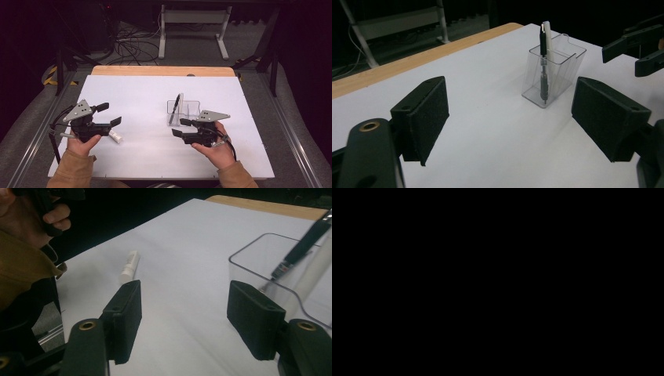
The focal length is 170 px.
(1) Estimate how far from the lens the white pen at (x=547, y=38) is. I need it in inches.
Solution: ~12.2 inches.
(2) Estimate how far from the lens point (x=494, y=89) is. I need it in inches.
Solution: ~14.8 inches.
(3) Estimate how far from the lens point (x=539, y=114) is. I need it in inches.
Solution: ~12.7 inches.
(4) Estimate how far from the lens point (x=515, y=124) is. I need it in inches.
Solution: ~12.0 inches.
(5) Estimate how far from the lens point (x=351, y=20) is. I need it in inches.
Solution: ~50.8 inches.
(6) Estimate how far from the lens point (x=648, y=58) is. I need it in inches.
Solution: ~7.8 inches.
